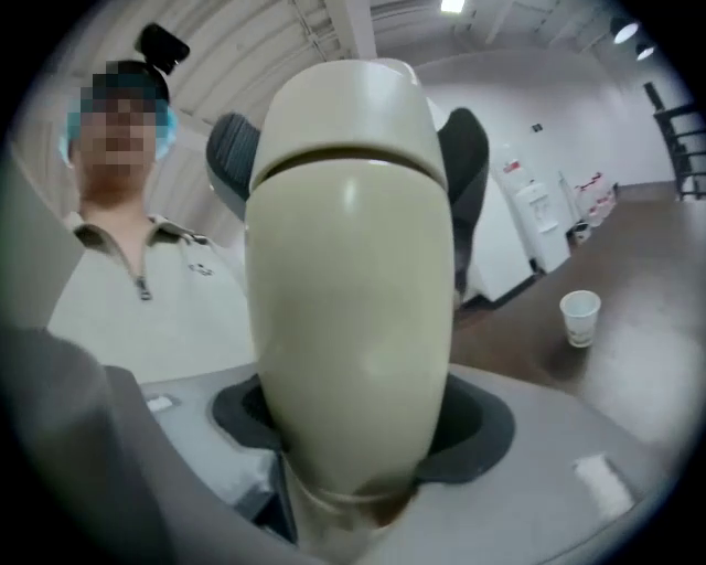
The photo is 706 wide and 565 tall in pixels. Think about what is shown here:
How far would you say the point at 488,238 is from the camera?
1163mm

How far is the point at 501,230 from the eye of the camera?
3.668 ft

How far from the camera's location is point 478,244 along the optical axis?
3.914ft

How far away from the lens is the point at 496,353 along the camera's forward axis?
30.6 centimetres

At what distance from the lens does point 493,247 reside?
116.8cm

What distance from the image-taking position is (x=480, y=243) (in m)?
1.186

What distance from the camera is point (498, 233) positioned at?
1.132 metres

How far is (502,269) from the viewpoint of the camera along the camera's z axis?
3.894 ft

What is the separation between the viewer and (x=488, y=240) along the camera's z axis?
116.4 cm
